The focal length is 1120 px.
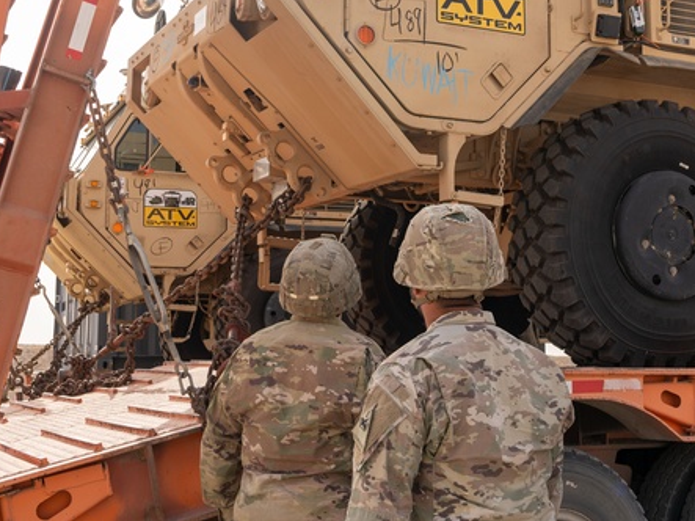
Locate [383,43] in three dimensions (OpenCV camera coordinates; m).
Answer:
(0.16, -0.93, 4.76)

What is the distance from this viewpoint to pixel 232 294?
4873 mm

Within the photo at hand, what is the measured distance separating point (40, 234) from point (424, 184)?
2.01 m

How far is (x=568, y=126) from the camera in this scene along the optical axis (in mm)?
5186

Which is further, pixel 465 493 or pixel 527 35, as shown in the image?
pixel 527 35

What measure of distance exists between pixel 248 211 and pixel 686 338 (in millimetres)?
2265

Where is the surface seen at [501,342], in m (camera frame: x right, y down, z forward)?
(0.40, 0.21, 2.89)

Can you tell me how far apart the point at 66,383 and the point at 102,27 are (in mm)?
3474

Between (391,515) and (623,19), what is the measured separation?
11.2 ft

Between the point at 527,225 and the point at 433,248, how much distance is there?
225 centimetres

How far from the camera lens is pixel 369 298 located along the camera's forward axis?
6682mm

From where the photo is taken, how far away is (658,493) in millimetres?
5256

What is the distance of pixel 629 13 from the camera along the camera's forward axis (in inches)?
210

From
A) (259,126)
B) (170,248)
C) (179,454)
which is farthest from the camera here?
(170,248)

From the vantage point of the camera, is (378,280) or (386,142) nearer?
(386,142)

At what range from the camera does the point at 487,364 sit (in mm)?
2831

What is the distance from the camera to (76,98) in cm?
426

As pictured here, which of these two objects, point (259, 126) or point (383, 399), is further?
point (259, 126)

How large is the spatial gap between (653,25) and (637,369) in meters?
1.77

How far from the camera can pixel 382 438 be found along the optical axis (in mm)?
2711

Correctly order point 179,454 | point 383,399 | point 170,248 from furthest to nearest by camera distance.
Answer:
point 170,248, point 179,454, point 383,399

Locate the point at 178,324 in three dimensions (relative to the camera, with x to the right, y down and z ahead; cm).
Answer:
(-176, 65, 1198)

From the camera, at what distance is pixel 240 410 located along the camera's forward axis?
3843 millimetres
